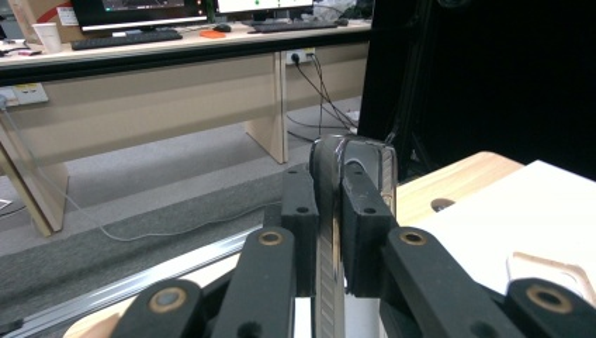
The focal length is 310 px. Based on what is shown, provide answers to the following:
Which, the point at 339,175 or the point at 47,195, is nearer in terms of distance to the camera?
the point at 339,175

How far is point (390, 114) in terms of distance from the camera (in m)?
1.551

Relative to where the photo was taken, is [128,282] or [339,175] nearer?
[339,175]

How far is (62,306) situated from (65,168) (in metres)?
1.071

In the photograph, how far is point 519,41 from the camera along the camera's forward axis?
99.5 cm

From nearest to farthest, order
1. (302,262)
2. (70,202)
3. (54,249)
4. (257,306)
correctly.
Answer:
(257,306), (302,262), (54,249), (70,202)

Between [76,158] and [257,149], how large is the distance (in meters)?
1.017

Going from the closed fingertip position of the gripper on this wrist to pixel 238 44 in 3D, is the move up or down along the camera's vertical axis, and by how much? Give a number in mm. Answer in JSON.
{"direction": "up", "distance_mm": 402}

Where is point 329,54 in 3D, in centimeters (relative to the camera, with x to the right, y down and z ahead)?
(17.3, -62.5, 165.6)

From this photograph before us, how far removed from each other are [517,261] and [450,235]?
0.267 feet

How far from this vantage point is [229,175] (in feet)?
5.926

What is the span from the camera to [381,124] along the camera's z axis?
1.596 metres

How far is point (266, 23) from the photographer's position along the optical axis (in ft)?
5.566

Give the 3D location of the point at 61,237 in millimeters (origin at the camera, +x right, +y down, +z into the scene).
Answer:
(-1097, 314, 1401)

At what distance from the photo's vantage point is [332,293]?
3.75 inches

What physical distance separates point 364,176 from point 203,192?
5.466 ft

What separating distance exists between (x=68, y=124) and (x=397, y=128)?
4.874ft

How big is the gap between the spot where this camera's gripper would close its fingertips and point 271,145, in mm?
1838

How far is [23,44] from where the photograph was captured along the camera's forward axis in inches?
55.11

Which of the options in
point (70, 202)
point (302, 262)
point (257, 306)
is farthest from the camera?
point (70, 202)

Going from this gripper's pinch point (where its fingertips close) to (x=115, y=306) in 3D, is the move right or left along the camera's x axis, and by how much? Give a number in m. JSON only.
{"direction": "left", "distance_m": 0.231}

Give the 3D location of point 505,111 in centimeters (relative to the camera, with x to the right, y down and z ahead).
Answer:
(75.1, -20.7, 109.5)

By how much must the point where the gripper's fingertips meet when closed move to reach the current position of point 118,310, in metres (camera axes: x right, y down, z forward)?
(-0.225, 0.162, 0.250)

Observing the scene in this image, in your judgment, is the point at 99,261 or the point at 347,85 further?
the point at 347,85

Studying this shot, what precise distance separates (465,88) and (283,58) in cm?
85.1

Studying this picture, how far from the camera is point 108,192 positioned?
5.561 feet

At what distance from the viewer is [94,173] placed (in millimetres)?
1861
